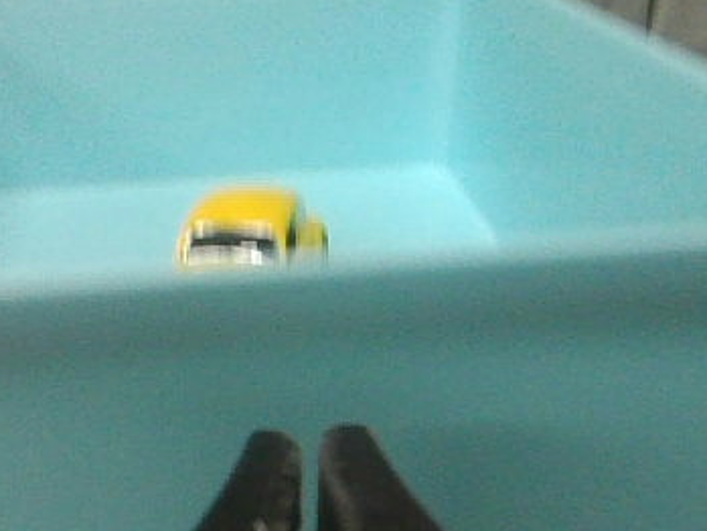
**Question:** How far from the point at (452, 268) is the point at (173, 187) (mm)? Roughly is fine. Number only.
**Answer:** 317

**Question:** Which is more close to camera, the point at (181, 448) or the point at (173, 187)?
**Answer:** point at (181, 448)

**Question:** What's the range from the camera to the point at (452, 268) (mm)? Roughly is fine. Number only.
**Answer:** 143

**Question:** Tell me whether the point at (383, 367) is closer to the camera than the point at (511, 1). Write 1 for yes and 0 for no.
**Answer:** 1

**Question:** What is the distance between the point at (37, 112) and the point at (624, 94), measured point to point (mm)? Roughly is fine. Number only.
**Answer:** 261

